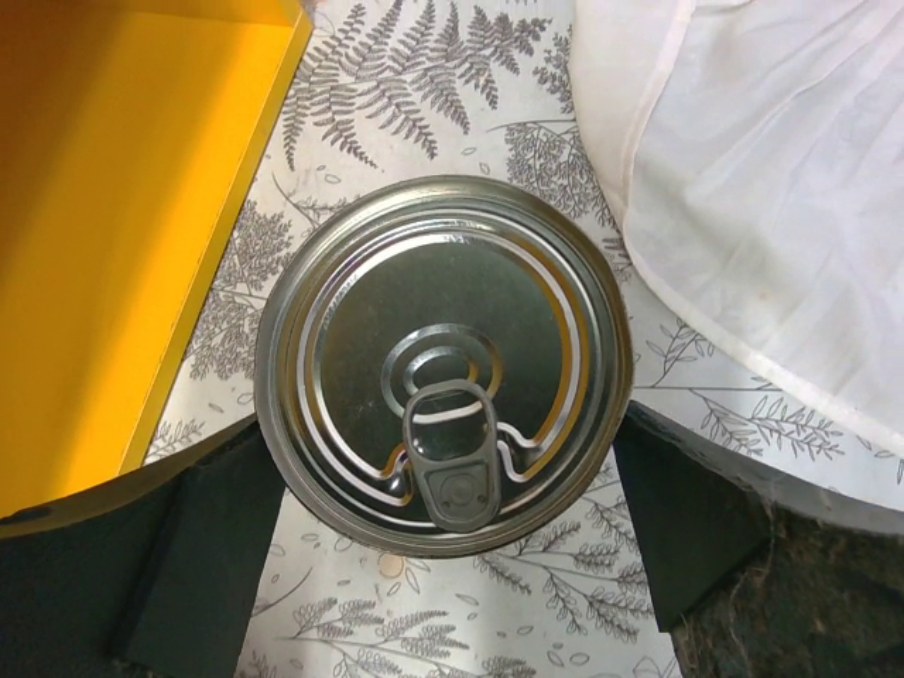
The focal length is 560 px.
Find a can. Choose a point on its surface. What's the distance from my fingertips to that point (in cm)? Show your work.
Where the fingertips would meet: pixel (454, 414), depth ≈ 14.9 cm
Can: pixel (444, 377), depth ≈ 11.2 cm
Ahead = object depth − fingertip depth = 11.2 − 14.9 = -3.7 cm
Right of the fingertips ≈ -0.2 cm
Down from the fingertips ≈ -1.2 cm
Total distance = √(ahead² + right² + down²) = √((-3.7)² + (-0.2)² + (-1.2)²) = 3.9 cm
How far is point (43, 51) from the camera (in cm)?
30.4
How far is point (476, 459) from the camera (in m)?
0.106
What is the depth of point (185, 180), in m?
0.269
